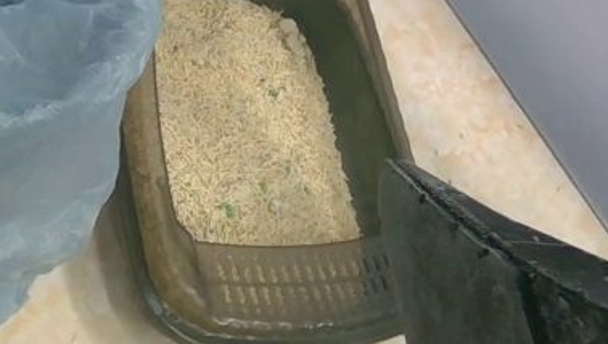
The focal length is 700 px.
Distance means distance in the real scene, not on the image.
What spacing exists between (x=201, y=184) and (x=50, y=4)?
0.310m

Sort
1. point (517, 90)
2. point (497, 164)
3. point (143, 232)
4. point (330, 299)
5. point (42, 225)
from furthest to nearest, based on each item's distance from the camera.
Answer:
point (517, 90)
point (497, 164)
point (330, 299)
point (143, 232)
point (42, 225)

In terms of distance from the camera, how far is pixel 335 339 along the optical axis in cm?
50.7

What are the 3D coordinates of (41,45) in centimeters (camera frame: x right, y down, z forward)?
(-9.5, -4.5, 23.7)

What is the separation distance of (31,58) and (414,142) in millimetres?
546

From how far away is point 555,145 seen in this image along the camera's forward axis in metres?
0.907

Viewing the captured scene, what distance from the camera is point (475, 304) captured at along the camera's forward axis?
0.109 m

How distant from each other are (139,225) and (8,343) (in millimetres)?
117

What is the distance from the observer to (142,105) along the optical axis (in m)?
0.482

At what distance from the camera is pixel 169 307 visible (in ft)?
1.476

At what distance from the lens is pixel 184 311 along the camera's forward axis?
1.479ft

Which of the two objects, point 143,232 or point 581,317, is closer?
point 581,317

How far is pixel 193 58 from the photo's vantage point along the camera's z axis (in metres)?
0.612

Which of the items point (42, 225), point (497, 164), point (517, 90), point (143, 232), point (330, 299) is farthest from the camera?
point (517, 90)

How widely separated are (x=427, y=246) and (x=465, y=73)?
73.7 centimetres

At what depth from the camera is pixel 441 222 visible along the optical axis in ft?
0.396

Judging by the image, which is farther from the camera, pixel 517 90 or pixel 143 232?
pixel 517 90

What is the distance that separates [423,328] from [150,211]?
0.349m

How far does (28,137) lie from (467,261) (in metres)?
0.145

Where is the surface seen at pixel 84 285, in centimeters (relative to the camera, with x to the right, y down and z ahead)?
(-15.9, 8.3, 49.6)

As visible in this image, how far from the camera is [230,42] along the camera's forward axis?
644 mm

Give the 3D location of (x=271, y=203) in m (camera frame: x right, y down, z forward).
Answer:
(-0.029, 0.025, 0.584)

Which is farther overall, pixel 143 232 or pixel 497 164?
pixel 497 164
